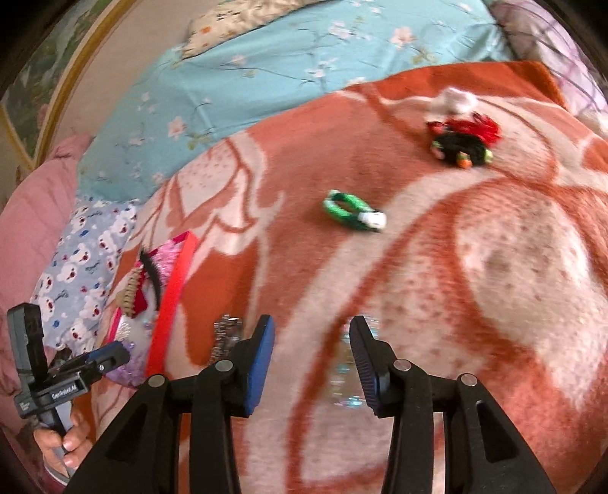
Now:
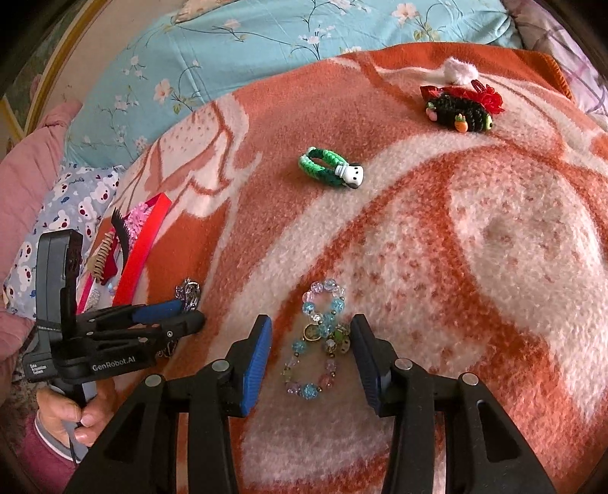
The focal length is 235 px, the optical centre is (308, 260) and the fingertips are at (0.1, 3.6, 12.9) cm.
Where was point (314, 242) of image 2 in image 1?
[347, 282]
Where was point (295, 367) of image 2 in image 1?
[340, 385]
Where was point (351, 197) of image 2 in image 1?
[375, 240]
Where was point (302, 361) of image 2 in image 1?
[346, 381]
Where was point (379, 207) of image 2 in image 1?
[399, 249]
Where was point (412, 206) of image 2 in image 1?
[426, 247]
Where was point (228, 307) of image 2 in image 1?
[276, 341]
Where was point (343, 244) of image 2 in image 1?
[372, 283]
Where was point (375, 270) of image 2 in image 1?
[399, 303]
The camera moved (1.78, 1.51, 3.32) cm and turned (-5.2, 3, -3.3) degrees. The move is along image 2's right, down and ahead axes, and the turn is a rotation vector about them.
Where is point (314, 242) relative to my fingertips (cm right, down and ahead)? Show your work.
Match in image 1: (347, 282)
Lens distortion: small
With the camera's turn undone = (347, 282) rotated by (5.2, -3, 3.3) degrees = (334, 262)
Shift in x = 334 − 314 = 20 px
Pixels from centre = 334 − 308 = 26 px
Depth = (focal length × move right − pixels from centre × move ahead) ÷ shift = (235 × 1.78 − 26 × 3.32) ÷ 20 = (418.3 − 86.32) ÷ 20 = 331.98 ÷ 20 = 16.6 cm
Right of the camera = (x − centre x) × depth ÷ focal length = (314 − 308) × 16.6 ÷ 235 = 0.4 cm
Down from the camera = (y − centre y) × depth ÷ focal length = (242 − 260) × 16.6 ÷ 235 = -1.3 cm
From the fingertips = (right, down, depth) − fingertips = (0.4, -1.3, 16.6) − (0.1, 3.6, 12.9) = (0.3, -4.9, 3.7) cm
Would the fingertips close on that exact spot? no
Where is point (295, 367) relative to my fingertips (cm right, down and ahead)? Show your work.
Match in image 1: (340, 385)
Lens distortion: too large to triangulate
Depth by eye ≈ 11.2 cm
Right of the camera ≈ -0.7 cm
Down from the camera ≈ 5.5 cm
From the fingertips = (right, down, depth) − fingertips = (-0.7, 5.5, 11.2) − (0.1, 3.6, 12.9) = (-0.8, 1.9, -1.7) cm
Would the fingertips close on that exact spot? maybe
